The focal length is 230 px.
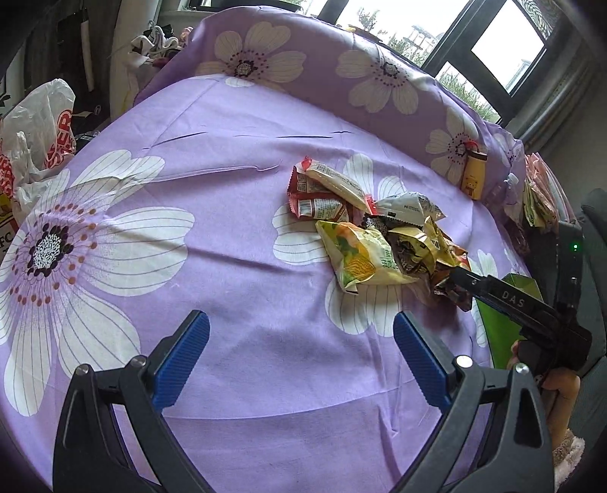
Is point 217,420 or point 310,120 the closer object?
point 217,420

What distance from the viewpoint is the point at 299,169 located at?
22.6 cm

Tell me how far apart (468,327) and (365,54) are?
1.838ft

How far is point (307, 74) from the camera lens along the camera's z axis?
1.307 ft

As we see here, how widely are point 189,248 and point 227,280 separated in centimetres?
3.9

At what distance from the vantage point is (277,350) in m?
0.146

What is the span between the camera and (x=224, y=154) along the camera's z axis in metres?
0.215

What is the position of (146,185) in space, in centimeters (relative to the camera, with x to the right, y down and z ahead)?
(-13.6, -5.4, 16.2)

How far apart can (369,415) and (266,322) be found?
0.350 feet

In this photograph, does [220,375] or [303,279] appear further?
[303,279]

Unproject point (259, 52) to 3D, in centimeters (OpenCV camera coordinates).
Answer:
(-9.6, -42.0, 36.0)

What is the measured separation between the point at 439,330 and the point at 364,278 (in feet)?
0.404

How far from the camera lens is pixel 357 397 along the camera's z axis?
14.4 centimetres

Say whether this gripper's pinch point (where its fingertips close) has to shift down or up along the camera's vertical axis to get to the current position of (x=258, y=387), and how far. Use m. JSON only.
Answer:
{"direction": "down", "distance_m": 0.053}

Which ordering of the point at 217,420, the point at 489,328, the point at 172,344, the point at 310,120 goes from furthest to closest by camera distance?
the point at 310,120
the point at 489,328
the point at 217,420
the point at 172,344

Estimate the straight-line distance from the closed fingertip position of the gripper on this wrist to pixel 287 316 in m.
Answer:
0.037

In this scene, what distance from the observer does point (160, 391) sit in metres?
0.056

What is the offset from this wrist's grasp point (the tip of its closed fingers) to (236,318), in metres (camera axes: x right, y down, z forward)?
(-0.045, 0.012, 0.016)

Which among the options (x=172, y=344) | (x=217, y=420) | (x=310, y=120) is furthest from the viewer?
(x=310, y=120)

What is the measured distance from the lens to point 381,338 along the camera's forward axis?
0.181 metres

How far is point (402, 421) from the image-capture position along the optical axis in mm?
140

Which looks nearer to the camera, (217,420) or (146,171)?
(217,420)

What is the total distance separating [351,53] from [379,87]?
10.4 cm

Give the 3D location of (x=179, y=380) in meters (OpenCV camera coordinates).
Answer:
(-0.049, 0.053, 0.072)

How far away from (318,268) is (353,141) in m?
0.274

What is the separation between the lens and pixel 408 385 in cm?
16.3

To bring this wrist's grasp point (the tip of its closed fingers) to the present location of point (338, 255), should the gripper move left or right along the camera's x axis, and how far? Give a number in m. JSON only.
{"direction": "right", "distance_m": 0.030}
